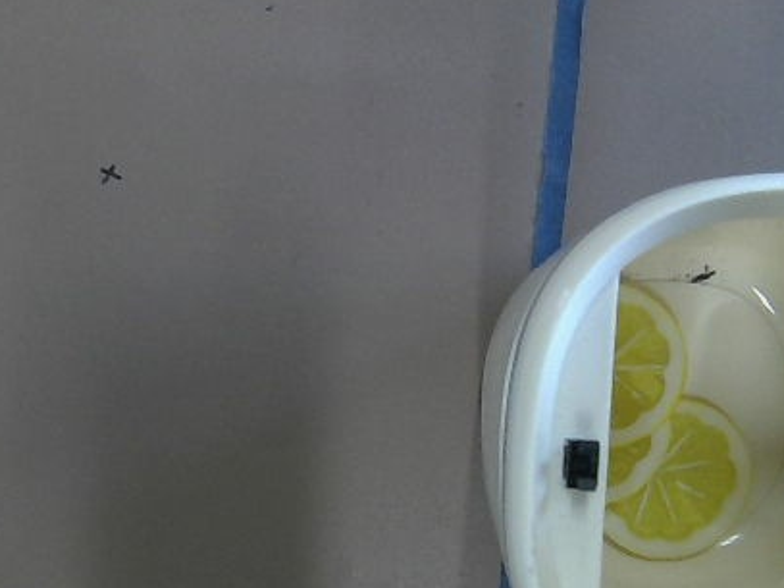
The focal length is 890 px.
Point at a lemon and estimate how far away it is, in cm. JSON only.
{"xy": [686, 506], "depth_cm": 33.4}
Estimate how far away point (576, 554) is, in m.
0.211
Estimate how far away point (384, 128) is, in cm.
33.3
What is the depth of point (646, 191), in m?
0.329
